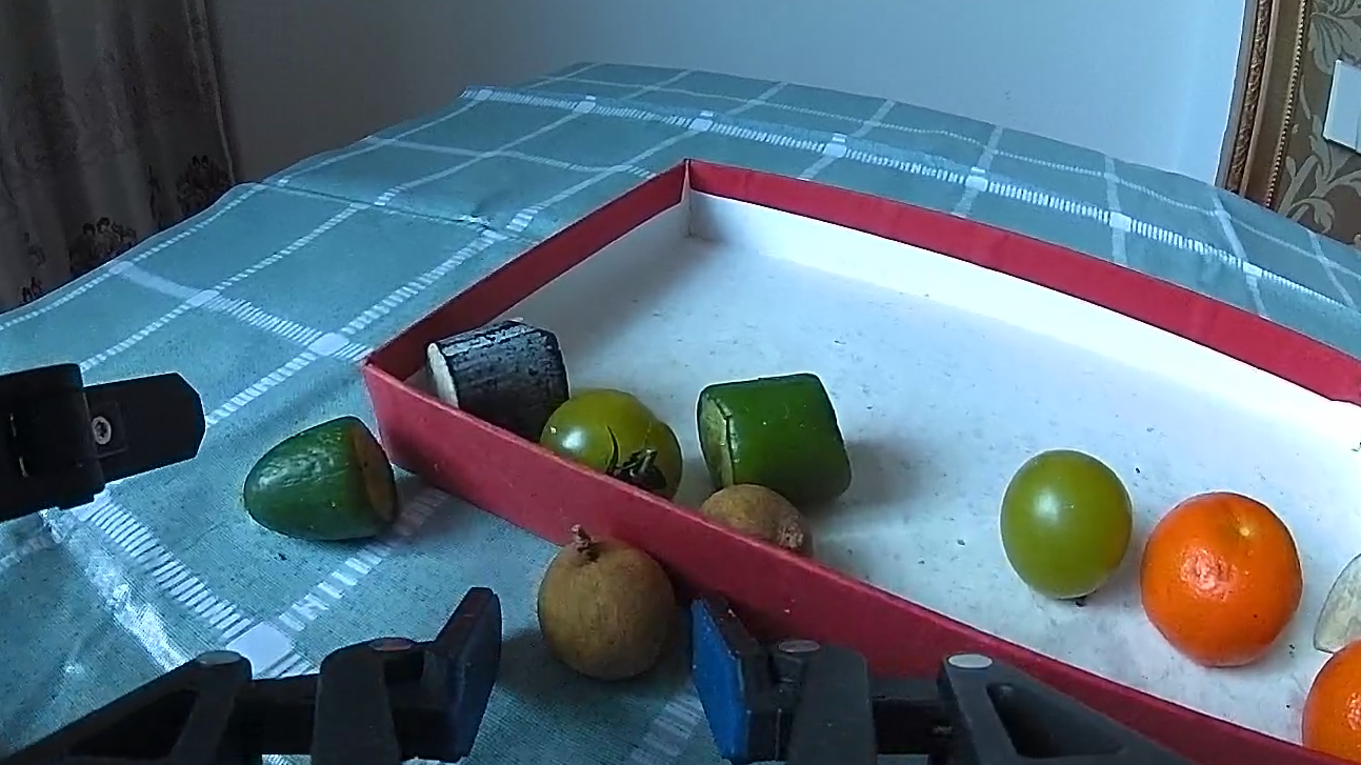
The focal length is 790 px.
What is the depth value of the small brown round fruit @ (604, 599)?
15.1 cm
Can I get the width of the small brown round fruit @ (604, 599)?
2.9 cm
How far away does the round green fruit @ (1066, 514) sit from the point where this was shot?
15.4 cm
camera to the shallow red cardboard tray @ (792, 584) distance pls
14.7 cm
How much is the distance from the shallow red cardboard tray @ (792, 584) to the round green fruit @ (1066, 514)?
7.0 cm
